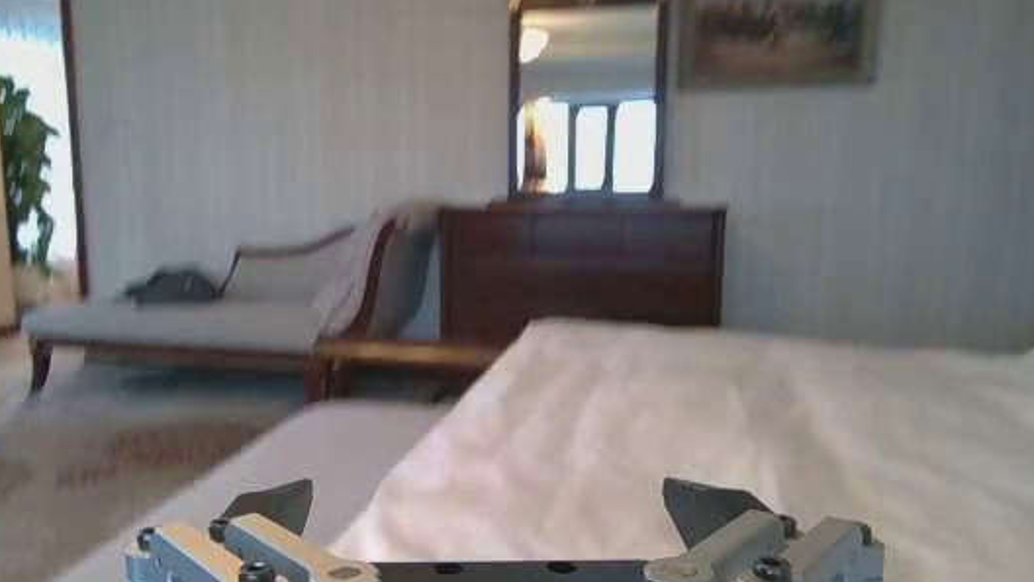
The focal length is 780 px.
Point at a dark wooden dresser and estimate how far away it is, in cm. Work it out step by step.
Location: (519, 263)
Endpoints: (441, 273), (721, 273)
Size in the image = 721 - 441 = 280 px
Physical size ≈ 108.1 cm
Distance from the camera = focal length · physical size / size in the image = 780 · 108.1 / 280 = 301.1 cm
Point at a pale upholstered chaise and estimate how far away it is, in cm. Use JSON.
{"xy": [351, 283], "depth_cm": 304.7}
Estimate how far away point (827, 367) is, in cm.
128.2
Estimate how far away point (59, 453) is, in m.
2.606
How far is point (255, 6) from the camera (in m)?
3.569
